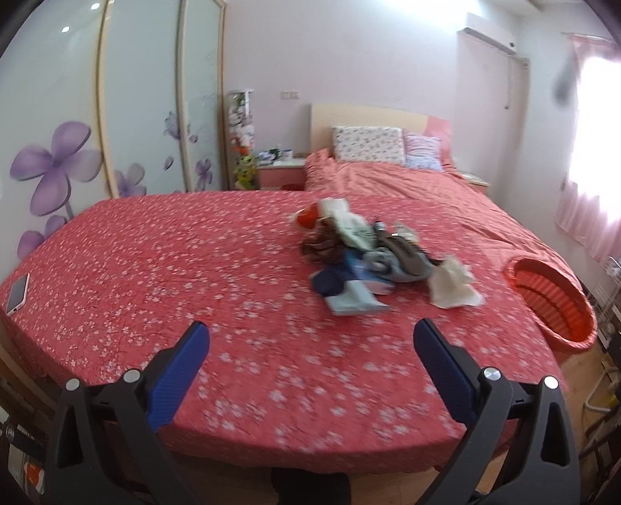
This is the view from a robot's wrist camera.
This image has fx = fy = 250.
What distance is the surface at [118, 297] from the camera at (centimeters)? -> 27.1 cm.
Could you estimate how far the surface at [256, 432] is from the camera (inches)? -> Maybe 6.3 in.
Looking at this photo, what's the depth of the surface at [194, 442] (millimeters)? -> The camera is 156 mm from the surface at [194, 442].
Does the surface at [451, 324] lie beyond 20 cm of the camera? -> yes
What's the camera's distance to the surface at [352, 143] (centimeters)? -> Roughly 200.9 cm from the viewpoint.
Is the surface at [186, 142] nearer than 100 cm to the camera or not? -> no
